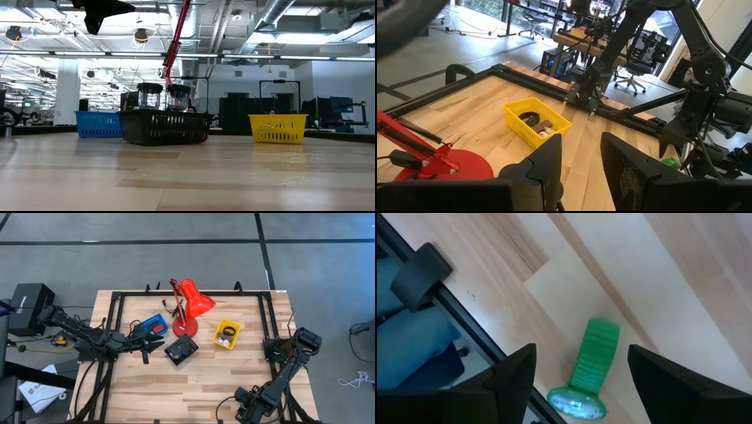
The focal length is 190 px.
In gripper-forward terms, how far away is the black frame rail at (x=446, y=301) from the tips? about 5.5 cm
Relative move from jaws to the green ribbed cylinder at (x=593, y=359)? 0.7 cm right; 0.7 cm down; 0.4 cm forward
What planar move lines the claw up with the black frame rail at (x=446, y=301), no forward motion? 10.7 cm left; 1.5 cm up
